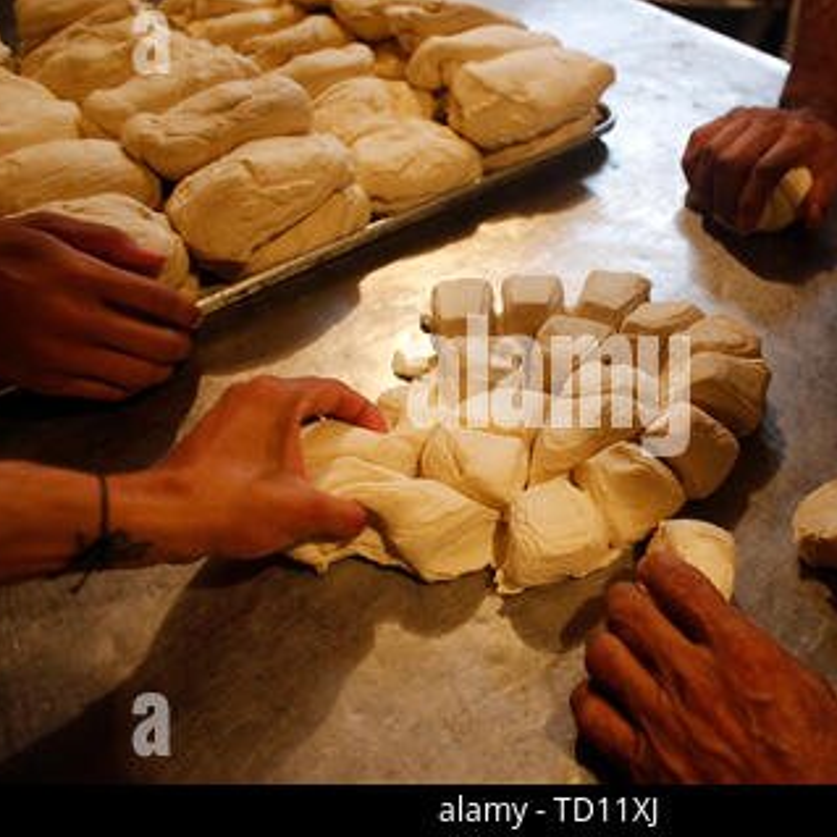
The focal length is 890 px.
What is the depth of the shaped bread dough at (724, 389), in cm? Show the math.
Opposite edges: (740, 357), (740, 437)
Real size ≈ 4.4 cm
Apparent size = 437 - 357 = 80 px
Depth = focal length × real size / apparent size = 890 × 4.4 / 80 = 49.0 cm
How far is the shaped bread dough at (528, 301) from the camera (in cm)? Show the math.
Opposite edges: (501, 305), (564, 305)
Real size ≈ 3.8 cm
Apparent size = 564 - 501 = 63 px
Depth = focal length × real size / apparent size = 890 × 3.8 / 63 = 53.7 cm
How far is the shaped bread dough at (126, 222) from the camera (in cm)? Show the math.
Opposite edges: (23, 210), (199, 292)
Real size ≈ 11.5 cm
Apparent size = √((199 - 23)² + (292 - 210)²) = 194 px
Depth = focal length × real size / apparent size = 890 × 11.5 / 194 = 52.8 cm
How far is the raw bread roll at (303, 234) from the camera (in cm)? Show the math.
Opposite edges: (241, 272), (367, 197)
Real size ≈ 9.6 cm
Apparent size = √((367 - 241)² + (272 - 197)²) = 147 px
Depth = focal length × real size / apparent size = 890 × 9.6 / 147 = 58.1 cm
